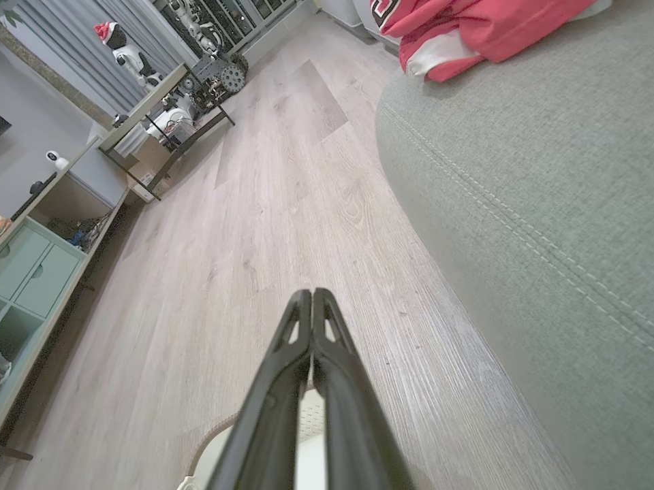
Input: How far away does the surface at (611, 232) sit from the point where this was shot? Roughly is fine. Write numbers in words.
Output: Nineteen centimetres
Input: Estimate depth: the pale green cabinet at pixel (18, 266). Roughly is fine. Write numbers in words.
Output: One hundred forty centimetres
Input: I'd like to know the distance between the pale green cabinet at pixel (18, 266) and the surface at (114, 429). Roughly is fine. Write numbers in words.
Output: Ninety-seven centimetres
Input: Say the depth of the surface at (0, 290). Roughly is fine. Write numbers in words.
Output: One hundred twenty-nine centimetres
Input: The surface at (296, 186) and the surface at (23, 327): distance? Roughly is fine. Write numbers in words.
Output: One hundred thirty-four centimetres
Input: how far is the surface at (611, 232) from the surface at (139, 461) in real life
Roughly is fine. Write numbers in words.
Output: One hundred three centimetres
